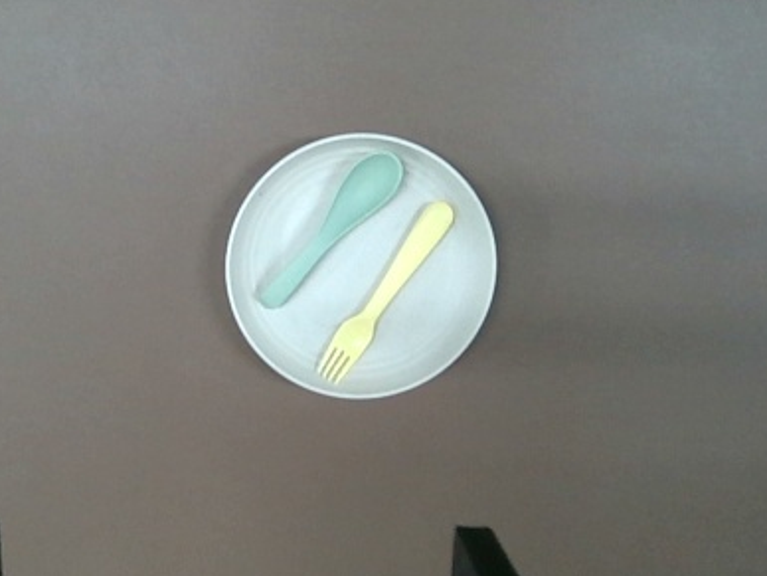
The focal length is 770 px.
Q: Point to a plate. Don't guess: give absent if it isn't shown.
A: (449, 319)
Q: Point to the spoon. Don't guess: give absent if it isn't shown.
A: (327, 230)
Q: Find a fork and give the pixel. Don't guess: give absent if it isn't shown.
A: (384, 291)
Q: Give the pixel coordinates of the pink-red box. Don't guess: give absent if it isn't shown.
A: absent
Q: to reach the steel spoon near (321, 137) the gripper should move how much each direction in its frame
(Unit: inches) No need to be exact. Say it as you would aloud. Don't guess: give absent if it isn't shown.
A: absent
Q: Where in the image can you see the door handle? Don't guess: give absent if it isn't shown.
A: absent
